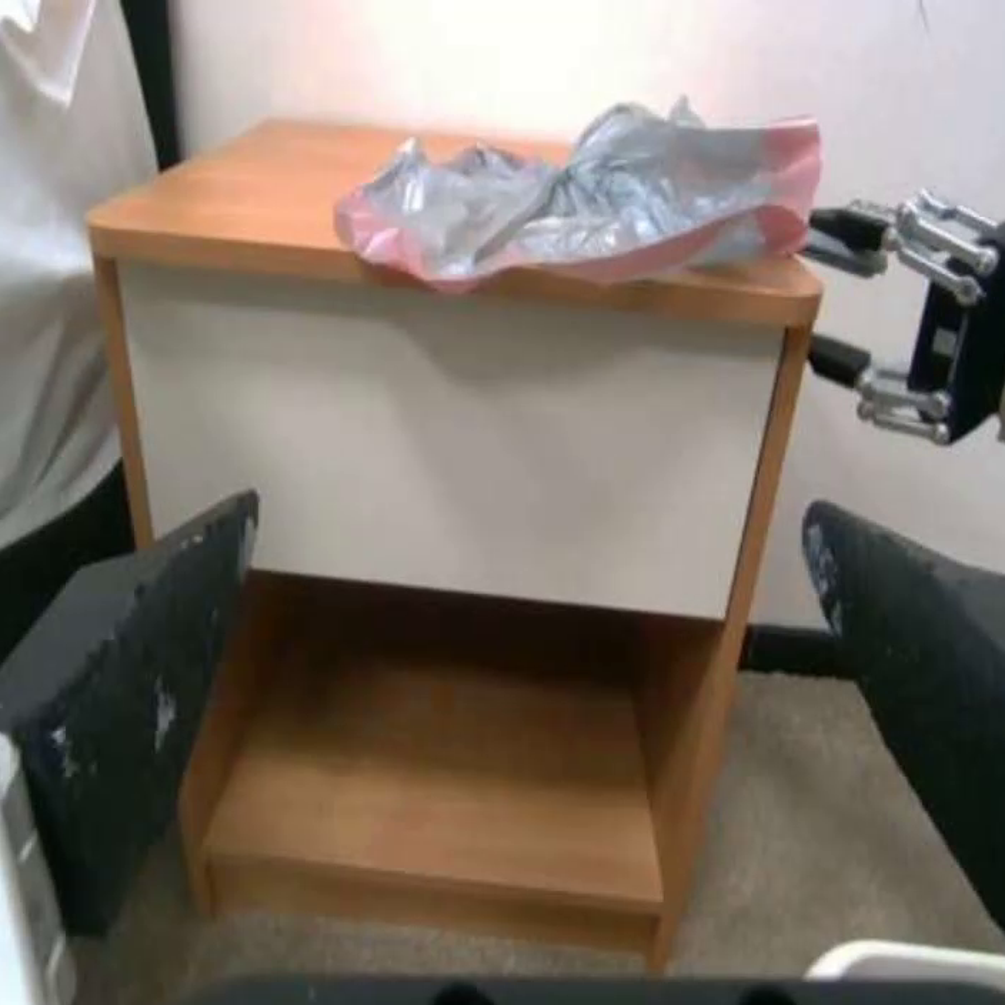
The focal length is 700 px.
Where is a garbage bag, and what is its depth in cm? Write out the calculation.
Location: (655, 194)
Edge pixels: (340, 237), (819, 161)
Size in pixels = √((819 - 340)² + (237 - 161)²) = 485 px
Actual size ≈ 23.8 cm
Depth = focal length × actual size / size in pixels = 700 × 23.8 / 485 = 34.4 cm
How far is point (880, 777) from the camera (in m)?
0.74
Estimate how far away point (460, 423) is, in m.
0.39
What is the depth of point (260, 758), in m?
0.61
